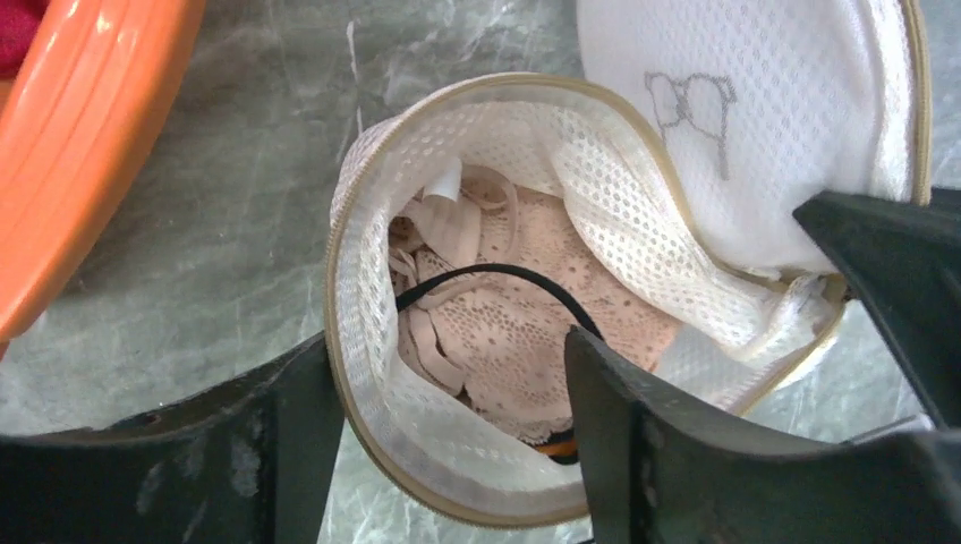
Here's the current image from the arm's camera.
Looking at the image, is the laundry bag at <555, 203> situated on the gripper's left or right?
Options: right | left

right

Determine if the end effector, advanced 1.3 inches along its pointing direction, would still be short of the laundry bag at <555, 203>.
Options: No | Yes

Yes

